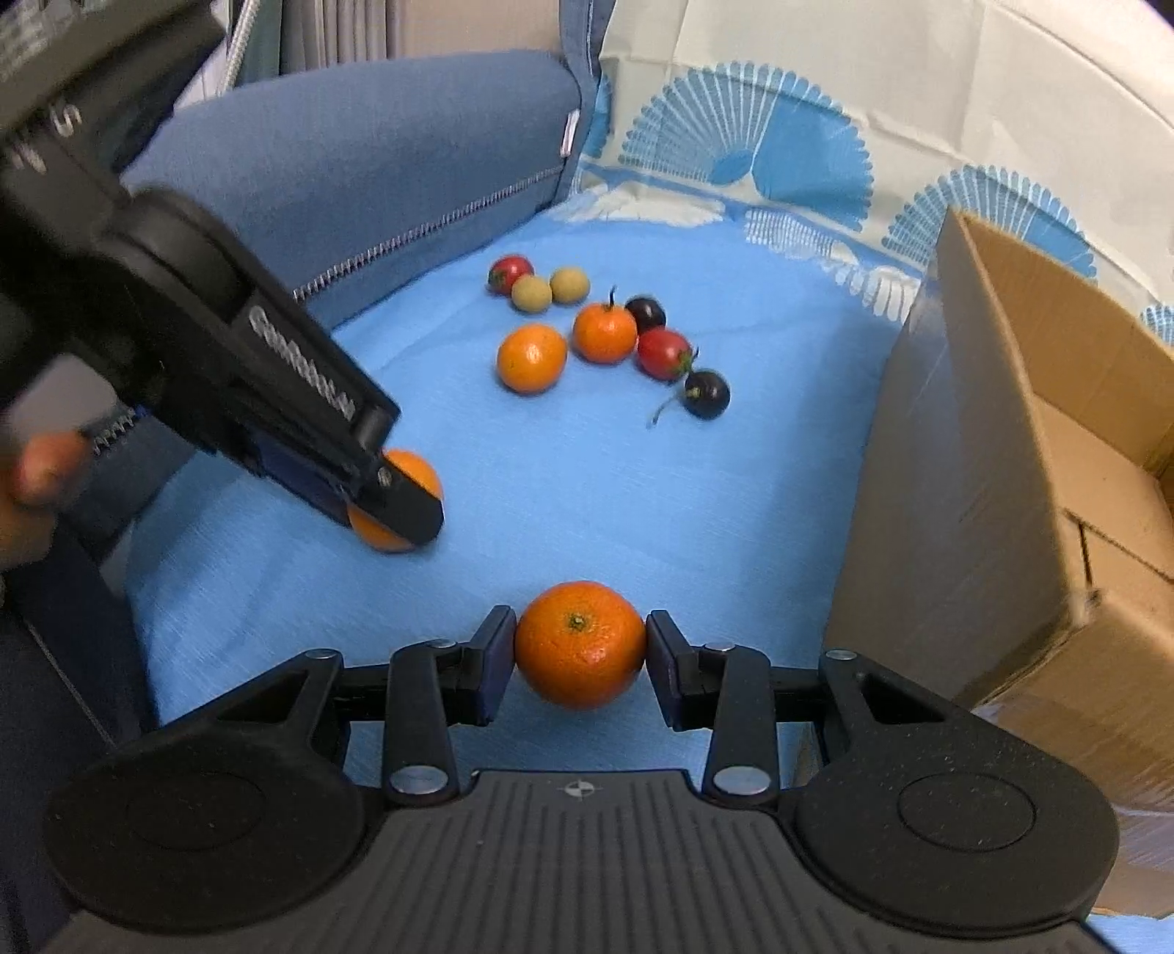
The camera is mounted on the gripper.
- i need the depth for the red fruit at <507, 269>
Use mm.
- 355 mm
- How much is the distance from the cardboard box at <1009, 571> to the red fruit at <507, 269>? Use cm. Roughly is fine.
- 35 cm
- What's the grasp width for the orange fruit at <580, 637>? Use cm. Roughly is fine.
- 3 cm
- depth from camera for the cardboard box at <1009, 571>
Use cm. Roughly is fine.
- 9 cm
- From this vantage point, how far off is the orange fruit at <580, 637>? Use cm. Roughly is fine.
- 13 cm
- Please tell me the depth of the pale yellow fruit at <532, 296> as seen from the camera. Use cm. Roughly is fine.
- 35 cm
